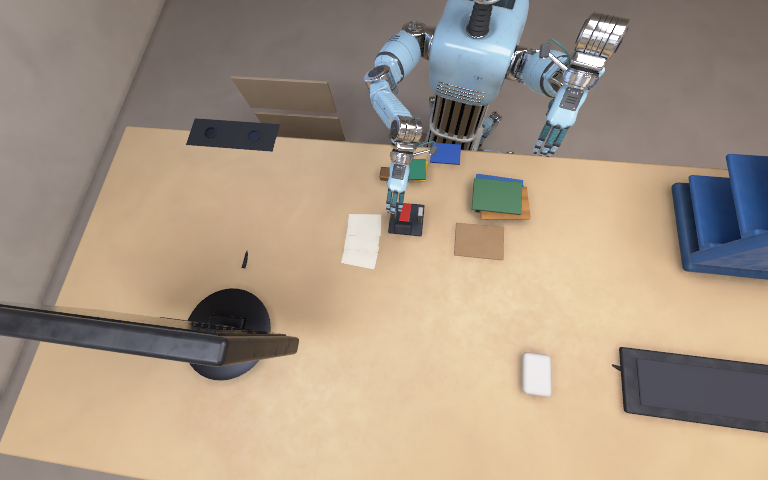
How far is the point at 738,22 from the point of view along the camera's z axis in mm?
2277

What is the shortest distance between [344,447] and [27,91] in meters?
2.550

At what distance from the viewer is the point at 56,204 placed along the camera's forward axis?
2033 mm

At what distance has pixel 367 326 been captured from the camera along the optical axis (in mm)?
1150

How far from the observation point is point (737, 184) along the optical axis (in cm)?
98.2

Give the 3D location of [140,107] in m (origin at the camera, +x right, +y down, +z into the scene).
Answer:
(-1.804, -0.982, 2.388)

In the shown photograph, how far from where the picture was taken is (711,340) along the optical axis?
1069 mm

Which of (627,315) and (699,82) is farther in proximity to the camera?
(699,82)

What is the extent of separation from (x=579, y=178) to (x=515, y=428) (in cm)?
94.0

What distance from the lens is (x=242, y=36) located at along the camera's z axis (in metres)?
2.526

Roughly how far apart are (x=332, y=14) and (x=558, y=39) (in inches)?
67.32

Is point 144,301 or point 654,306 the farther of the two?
point 144,301

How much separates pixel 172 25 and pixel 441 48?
265.1 cm

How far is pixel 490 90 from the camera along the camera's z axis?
1.198m

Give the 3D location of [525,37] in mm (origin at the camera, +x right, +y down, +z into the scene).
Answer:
(1034, -1479, 2354)

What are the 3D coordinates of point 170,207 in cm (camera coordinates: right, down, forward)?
(-88.4, -13.5, 133.5)

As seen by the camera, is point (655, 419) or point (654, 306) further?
point (654, 306)

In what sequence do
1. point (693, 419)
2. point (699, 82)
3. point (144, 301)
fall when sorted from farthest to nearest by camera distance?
point (699, 82) → point (144, 301) → point (693, 419)

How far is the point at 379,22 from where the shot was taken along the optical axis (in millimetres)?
2480

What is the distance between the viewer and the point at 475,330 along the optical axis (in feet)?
3.687

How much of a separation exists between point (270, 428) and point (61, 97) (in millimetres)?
2405

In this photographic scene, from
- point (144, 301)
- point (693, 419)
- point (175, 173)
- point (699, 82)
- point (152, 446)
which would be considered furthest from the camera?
point (699, 82)

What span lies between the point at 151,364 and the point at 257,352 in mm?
764
